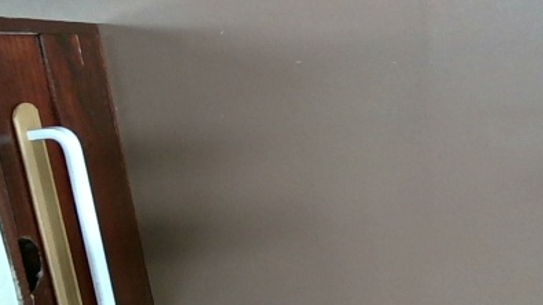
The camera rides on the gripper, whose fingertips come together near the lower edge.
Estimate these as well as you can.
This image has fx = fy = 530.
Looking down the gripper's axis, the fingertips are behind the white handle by 23.8 cm.
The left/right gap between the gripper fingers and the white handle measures 18.3 cm left.
